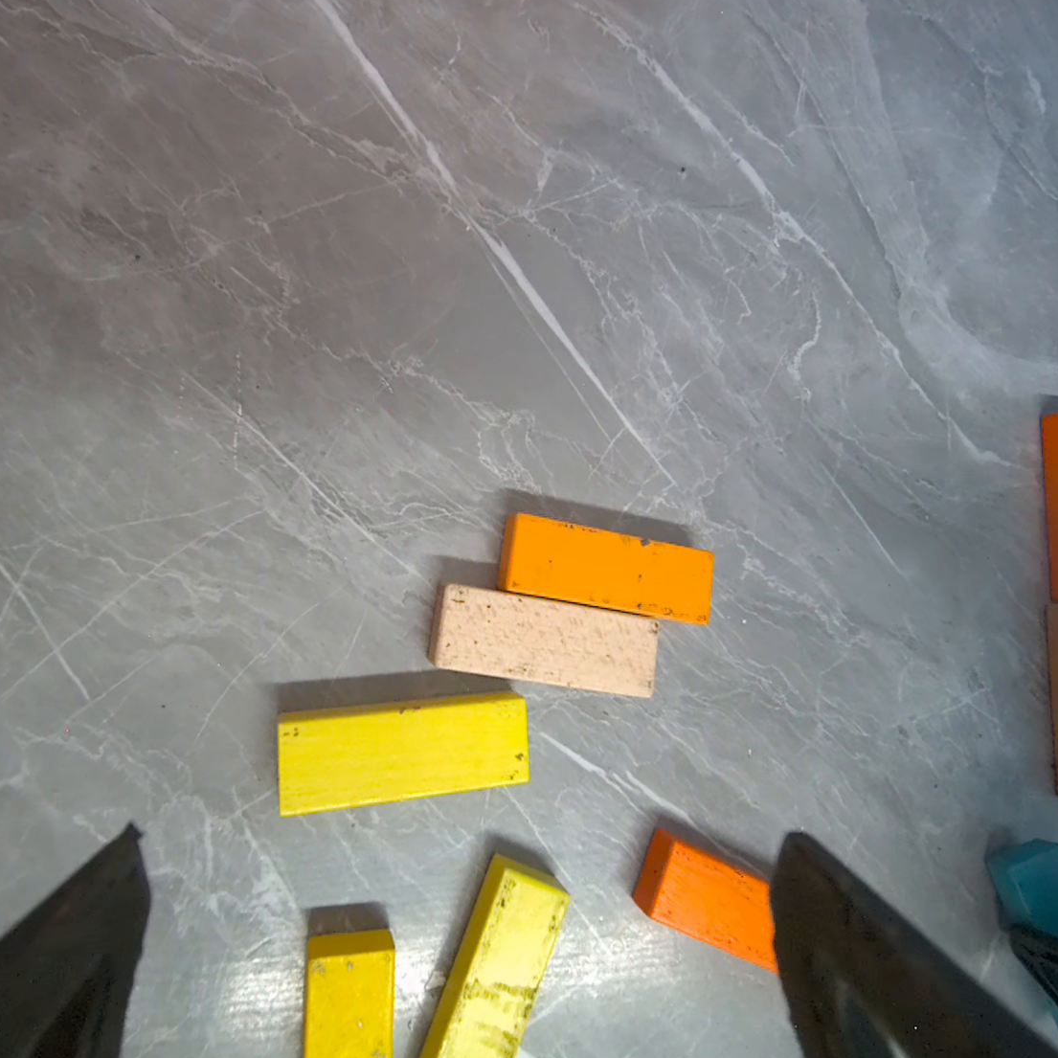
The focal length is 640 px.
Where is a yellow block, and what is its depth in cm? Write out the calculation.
Location: (514, 930)
Opposite edges: (449, 971), (535, 1001)
Apparent size = √((535 − 449)² + (1001 − 971)²) = 91 px
Physical size ≈ 3.2 cm
Distance = focal length × physical size ÷ apparent size = 640 × 3.2 ÷ 91 = 22.5 cm
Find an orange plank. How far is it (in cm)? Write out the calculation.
Location: (565, 562)
Opposite edges: (601, 607), (614, 534)
Apparent size = √((614 − 601)² + (607 − 534)²) = 74 px
Physical size ≈ 2.7 cm
Distance = focal length × physical size ÷ apparent size = 640 × 2.7 ÷ 74 = 23.4 cm
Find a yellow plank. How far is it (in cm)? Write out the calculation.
Location: (348, 1041)
Opposite edges: (305, 1010), (394, 1012)
Apparent size = √((394 − 305)² + (1012 − 1010)²) = 89 px
Physical size ≈ 2.9 cm
Distance = focal length × physical size ÷ apparent size = 640 × 2.9 ÷ 89 = 20.9 cm
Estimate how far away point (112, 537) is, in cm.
22.0
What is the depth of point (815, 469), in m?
0.29
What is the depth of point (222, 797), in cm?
22.2
